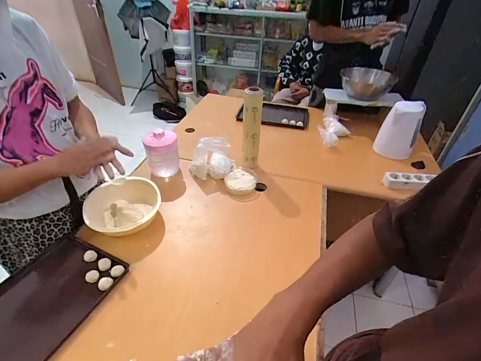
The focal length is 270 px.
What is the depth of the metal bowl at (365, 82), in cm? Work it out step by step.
Opposite edges: (340, 73), (397, 82)
Real span ~ 29.1 cm
Apparent span = sqrt((397 - 340)**2 + (82 - 73)**2) = 58 px
Depth = focal length * real span / apparent span = 270 * 29.1 / 58 = 135.5 cm
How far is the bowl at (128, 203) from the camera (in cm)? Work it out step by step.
Opposite edges: (82, 204), (160, 204)
Real span ~ 24.6 cm
Apparent span = 160 - 82 = 78 px
Depth = focal length * real span / apparent span = 270 * 24.6 / 78 = 85.2 cm
